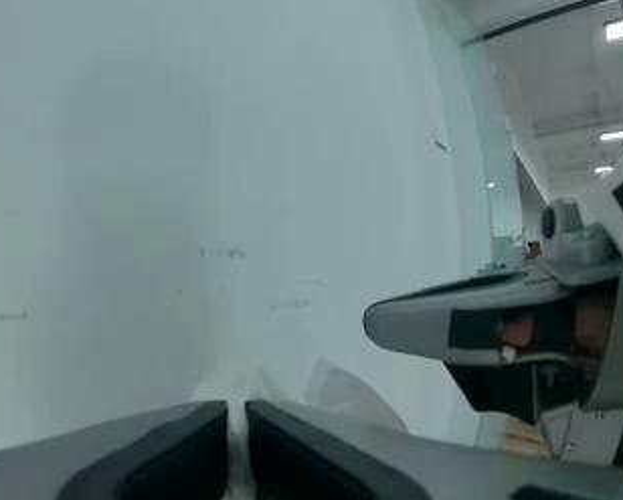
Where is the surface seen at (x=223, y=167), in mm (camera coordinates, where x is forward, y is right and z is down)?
(386, -114, -112)

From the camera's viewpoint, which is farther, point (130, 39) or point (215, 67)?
point (215, 67)

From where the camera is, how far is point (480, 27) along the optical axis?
66.17 inches

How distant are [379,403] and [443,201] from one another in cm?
60.6

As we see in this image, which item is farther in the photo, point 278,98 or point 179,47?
point 278,98

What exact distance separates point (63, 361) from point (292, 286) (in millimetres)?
323

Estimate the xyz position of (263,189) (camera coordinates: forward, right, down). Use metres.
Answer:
(0.434, -0.067, -0.088)

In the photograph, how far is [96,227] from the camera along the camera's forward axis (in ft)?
0.869

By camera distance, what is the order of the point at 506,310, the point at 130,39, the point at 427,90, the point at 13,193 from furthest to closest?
the point at 427,90
the point at 130,39
the point at 13,193
the point at 506,310

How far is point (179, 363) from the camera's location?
325mm

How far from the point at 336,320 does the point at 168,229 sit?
330 mm

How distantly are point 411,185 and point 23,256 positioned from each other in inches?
30.84

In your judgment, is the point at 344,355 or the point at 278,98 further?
the point at 344,355

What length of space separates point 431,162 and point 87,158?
0.861 meters

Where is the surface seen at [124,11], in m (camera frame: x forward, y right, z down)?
(0.284, -0.220, -0.315)

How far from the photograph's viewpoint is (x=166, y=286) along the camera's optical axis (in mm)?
321

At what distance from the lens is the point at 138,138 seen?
0.302 metres

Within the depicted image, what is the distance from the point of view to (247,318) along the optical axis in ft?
1.317

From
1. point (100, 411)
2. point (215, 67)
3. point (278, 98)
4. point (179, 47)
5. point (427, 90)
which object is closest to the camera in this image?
point (100, 411)

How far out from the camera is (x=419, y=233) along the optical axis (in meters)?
0.780

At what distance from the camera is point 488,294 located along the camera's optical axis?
0.517 ft

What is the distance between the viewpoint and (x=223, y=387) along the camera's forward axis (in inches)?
14.16

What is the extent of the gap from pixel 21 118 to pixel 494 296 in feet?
1.366
